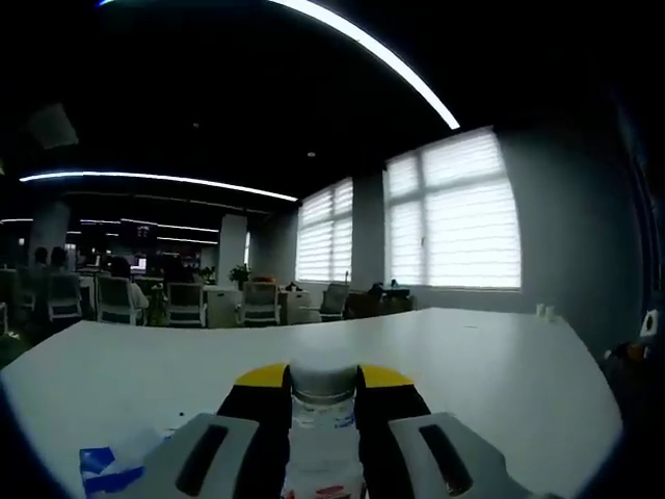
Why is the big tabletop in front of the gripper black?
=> It isn't black, it's white.
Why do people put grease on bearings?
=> Grease cuts friction and wear between the moving parts and helps keep out dirt and moisture.
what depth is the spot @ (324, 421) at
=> 8.5 cm
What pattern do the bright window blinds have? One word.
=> Striped
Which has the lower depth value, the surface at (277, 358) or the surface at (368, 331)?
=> The surface at (277, 358)
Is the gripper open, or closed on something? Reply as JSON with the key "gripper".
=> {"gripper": "closed on something"}
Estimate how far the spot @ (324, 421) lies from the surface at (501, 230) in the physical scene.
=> 265.3 cm
